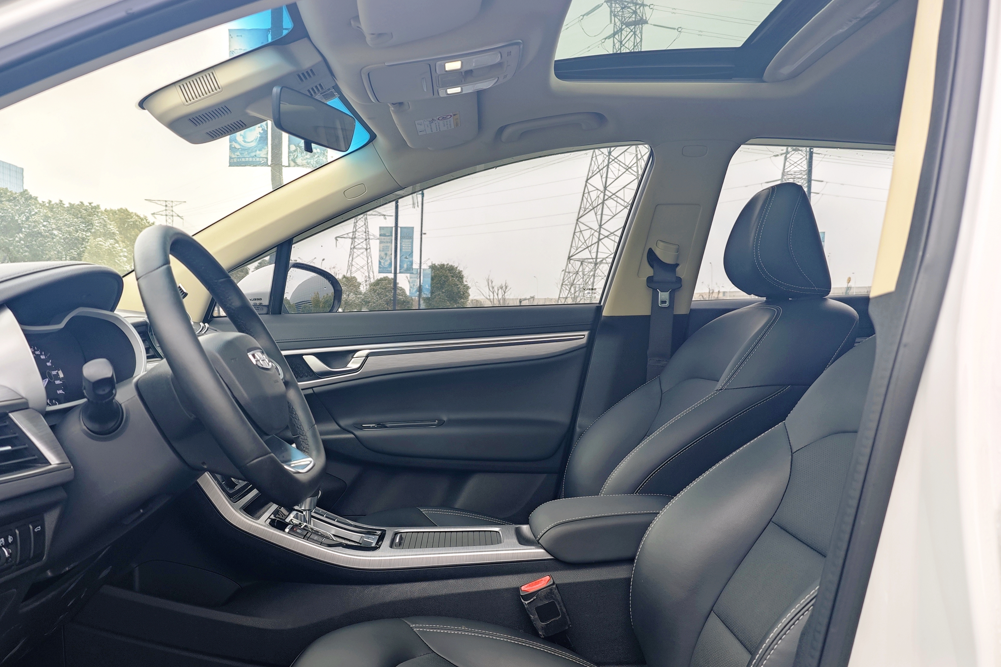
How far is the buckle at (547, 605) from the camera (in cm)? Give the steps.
Opposite edges: (537, 579), (565, 643)
Physical size ≈ 10.5 cm
Size in pixels = sqrt((565 - 537)^2 + (643 - 579)^2) = 70 px
Focal length ≈ 870 px
Depth = focal length * physical size / size in pixels = 870 * 10.5 / 70 = 130.5 cm
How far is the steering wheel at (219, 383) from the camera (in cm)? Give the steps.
Opposite edges: (149, 226), (303, 503)
Physical size ≈ 37.2 cm
Size in pixels = sqrt((303 - 149)^2 + (503 - 226)^2) = 317 px
Depth = focal length * physical size / size in pixels = 870 * 37.2 / 317 = 102.1 cm
